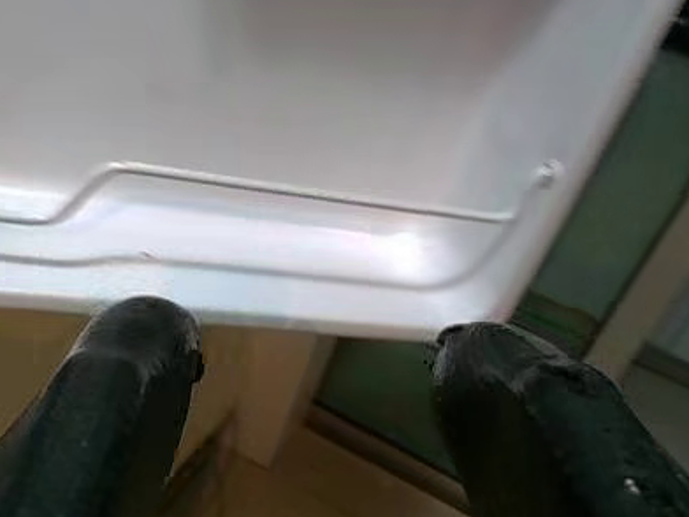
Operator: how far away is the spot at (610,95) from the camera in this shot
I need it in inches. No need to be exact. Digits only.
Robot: 11
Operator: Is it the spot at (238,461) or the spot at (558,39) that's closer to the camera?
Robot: spot at (558,39)
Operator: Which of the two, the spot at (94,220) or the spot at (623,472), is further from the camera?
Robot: spot at (94,220)
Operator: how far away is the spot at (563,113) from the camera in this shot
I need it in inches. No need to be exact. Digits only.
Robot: 11
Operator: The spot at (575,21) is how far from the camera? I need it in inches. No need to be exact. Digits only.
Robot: 11
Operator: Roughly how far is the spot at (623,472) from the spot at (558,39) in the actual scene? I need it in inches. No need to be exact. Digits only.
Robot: 10
